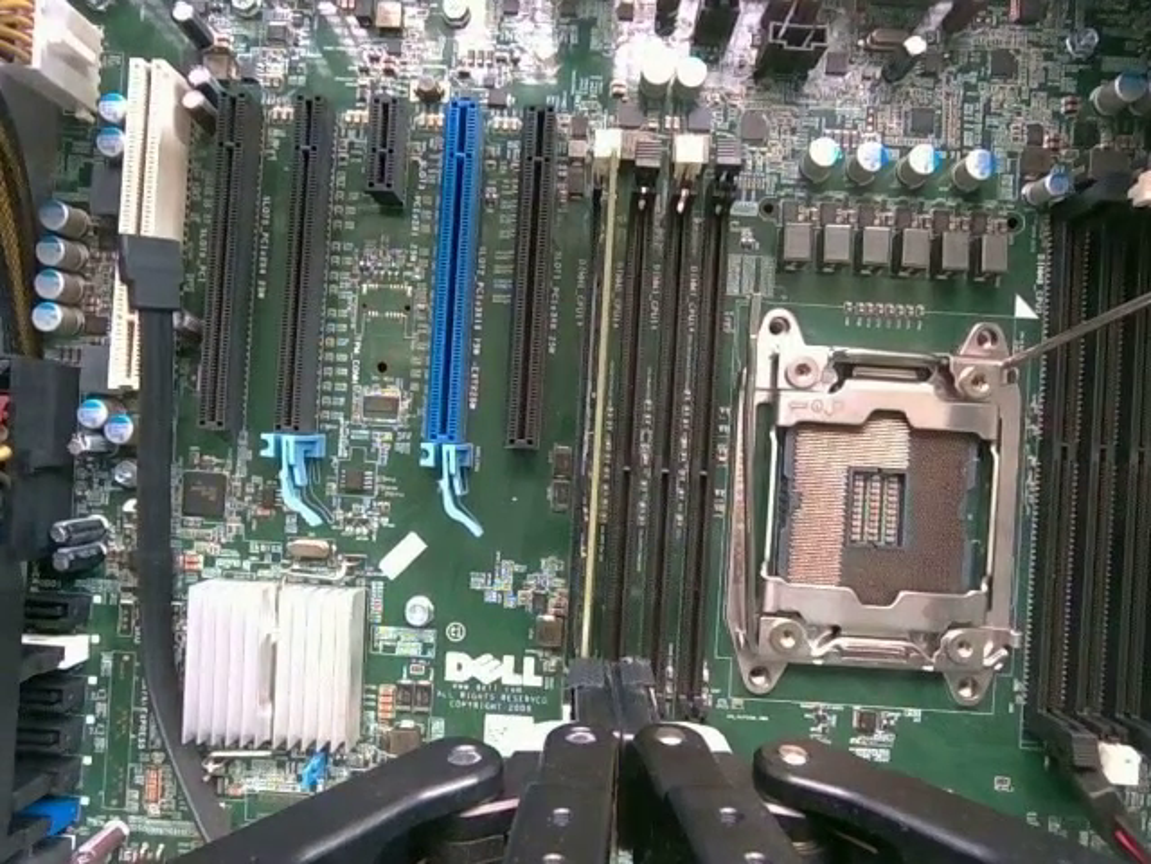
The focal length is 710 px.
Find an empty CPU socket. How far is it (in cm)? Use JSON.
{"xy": [874, 508], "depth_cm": 18.8}
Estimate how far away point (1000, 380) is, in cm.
18.7
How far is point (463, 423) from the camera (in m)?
0.19
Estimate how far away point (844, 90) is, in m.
0.19
